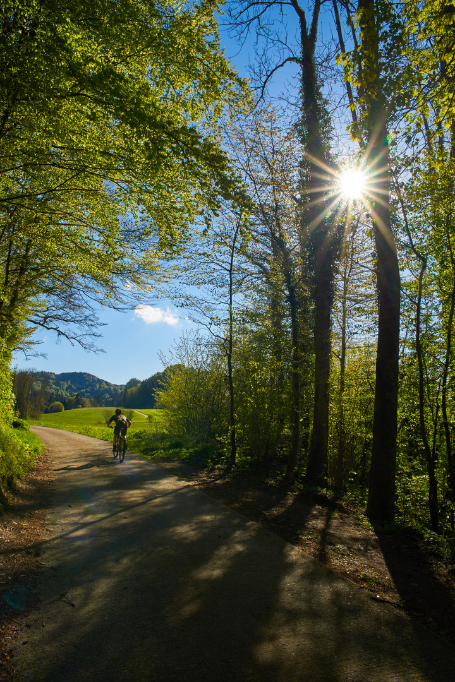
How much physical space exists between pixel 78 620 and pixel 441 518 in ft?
22.2

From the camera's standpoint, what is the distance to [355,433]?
11414mm

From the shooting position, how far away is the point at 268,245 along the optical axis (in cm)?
1052

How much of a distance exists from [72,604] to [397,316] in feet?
22.2

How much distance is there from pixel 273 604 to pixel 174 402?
47.7ft

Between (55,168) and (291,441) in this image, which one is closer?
(55,168)

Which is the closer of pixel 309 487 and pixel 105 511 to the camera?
pixel 105 511

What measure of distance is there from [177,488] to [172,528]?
2.73m

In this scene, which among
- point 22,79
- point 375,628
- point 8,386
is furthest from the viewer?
point 8,386

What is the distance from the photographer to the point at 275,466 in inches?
476

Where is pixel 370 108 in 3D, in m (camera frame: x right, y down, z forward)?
(2.11, -3.42, 5.12)

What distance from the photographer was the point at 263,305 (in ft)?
38.5

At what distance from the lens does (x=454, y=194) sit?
21.1 ft

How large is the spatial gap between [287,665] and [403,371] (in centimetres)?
742

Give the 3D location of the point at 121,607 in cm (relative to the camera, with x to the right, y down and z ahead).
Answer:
(-97, 244, 318)

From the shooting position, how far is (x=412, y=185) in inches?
265

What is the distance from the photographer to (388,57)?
4.80 meters

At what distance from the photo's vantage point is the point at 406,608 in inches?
136

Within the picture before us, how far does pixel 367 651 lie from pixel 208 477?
24.9 ft

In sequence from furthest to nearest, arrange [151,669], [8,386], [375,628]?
[8,386] → [375,628] → [151,669]

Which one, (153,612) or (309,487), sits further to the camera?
(309,487)

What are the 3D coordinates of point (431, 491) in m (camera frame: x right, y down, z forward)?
(3.88, 2.86, 6.59)

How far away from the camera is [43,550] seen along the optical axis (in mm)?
4402
